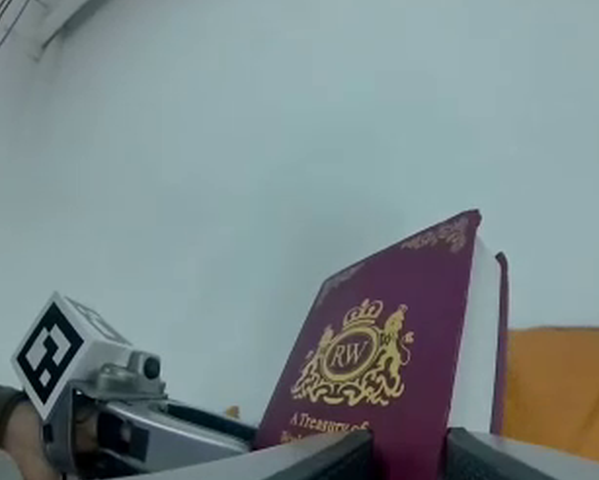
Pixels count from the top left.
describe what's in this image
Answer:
A maroon hardback with a gold crest stands at the gripper's jaws, with another gripper-like device carrying a black and white marker cube at left and an orange object at right, against a pale wall.
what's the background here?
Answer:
It's a plain, pale blue-grey wall.
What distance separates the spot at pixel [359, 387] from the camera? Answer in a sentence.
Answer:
The estimated depth of the spot at pixel [359, 387] from the camera is 12.5cm.
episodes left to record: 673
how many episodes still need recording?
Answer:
673 episodes
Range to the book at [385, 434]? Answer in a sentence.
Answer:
The depth of the book at [385, 434] is 9.9cm.
